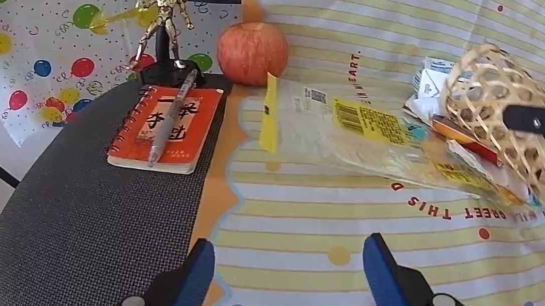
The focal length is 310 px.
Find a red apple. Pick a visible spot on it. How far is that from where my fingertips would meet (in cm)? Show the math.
Where the fingertips would meet: at (287, 249), depth: about 13.1 cm
Red apple: at (252, 53), depth: about 28.9 cm
Ahead = object depth - fingertip depth = 28.9 - 13.1 = 15.8 cm
Right of the fingertips: about -3.5 cm
Down from the fingertips: about -14.9 cm
Distance = sqrt(ahead^2 + right^2 + down^2) = sqrt(15.8^2 + (-3.5)^2 + (-14.9)^2) = 22.0 cm
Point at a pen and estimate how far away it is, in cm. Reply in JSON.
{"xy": [165, 127], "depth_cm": 23.9}
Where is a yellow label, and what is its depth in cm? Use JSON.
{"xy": [354, 132], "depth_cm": 23.2}
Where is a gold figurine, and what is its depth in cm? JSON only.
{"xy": [165, 20], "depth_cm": 28.6}
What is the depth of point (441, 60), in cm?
35.3
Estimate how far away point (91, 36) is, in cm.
41.3
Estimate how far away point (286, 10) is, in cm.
31.5
